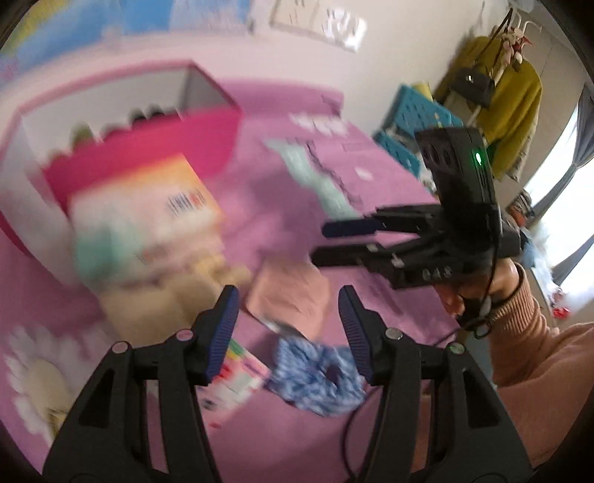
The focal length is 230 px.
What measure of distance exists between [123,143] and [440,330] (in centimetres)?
39.7

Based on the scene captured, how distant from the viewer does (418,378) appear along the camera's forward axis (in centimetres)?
4.9

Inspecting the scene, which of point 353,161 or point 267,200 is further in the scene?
point 353,161

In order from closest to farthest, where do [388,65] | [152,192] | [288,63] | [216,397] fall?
[216,397]
[152,192]
[288,63]
[388,65]

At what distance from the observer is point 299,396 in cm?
13.8

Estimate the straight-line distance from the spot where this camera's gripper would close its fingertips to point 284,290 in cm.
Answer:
7.8

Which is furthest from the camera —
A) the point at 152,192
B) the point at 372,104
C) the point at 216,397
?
the point at 372,104

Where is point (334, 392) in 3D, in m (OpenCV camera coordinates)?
(0.037, 0.127, 0.148)

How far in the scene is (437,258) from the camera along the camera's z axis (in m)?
0.117

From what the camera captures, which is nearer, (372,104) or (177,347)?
(177,347)

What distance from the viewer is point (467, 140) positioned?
0.097 m

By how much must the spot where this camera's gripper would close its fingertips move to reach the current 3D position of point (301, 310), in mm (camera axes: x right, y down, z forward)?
(12, 35, 67)

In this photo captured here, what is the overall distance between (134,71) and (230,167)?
8.25 inches

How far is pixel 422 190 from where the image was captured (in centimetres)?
41.2

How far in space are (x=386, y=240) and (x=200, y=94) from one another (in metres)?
0.330

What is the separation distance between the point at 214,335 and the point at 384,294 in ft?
0.699

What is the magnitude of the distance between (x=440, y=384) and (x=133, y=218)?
196 millimetres

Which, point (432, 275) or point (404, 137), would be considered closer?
point (432, 275)

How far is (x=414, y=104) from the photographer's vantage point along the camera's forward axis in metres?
0.629

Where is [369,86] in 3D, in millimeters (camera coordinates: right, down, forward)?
(248, -445, 561)

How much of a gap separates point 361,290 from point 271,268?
0.329 ft

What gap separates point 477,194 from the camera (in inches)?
4.11

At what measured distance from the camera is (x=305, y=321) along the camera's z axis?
0.191m

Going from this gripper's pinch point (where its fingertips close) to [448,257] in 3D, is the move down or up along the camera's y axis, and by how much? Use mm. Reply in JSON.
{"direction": "up", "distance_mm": 20}

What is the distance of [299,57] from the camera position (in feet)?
1.236

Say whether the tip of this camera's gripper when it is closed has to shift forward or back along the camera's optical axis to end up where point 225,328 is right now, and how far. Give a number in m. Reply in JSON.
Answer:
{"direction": "back", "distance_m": 0.042}

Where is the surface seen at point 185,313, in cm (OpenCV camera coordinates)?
(-6.1, 4.8, 11.9)
